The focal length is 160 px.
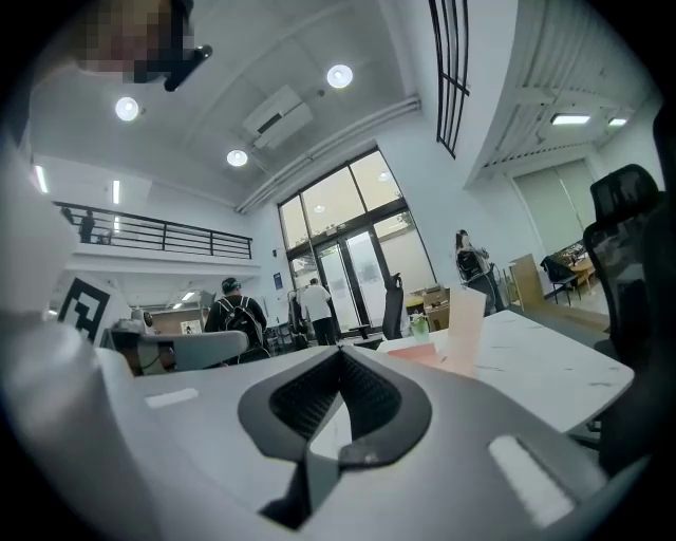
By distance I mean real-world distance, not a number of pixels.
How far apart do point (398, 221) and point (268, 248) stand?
11.413 feet

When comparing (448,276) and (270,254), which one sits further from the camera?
(270,254)

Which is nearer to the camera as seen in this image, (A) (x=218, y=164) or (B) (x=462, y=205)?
(B) (x=462, y=205)

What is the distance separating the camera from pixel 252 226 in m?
4.681

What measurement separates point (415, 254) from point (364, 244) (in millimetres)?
1110

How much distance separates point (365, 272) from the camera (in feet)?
11.442

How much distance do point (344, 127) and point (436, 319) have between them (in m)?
4.492

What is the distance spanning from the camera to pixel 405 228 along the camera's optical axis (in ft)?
10.281

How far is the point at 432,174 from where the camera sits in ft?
8.658

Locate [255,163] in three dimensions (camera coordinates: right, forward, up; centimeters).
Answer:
(-246.6, 378.5, 301.3)

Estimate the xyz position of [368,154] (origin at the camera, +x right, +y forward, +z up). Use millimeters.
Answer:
(694, 3500, 2850)

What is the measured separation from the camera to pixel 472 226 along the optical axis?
7.657ft

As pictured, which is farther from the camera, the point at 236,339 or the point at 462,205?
the point at 462,205

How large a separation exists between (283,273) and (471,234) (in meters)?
4.277

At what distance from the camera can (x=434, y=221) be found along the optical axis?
8.812 ft

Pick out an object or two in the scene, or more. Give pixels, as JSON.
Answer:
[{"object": "raised lid", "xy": [465, 325]}]

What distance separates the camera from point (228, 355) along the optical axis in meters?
0.125

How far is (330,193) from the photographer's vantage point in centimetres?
393.7
